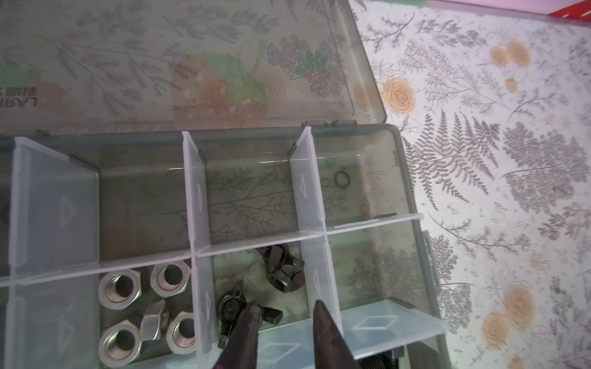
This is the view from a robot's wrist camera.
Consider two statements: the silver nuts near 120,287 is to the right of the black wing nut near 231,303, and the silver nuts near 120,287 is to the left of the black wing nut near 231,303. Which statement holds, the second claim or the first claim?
the second claim
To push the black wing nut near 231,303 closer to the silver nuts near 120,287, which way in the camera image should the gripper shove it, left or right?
left
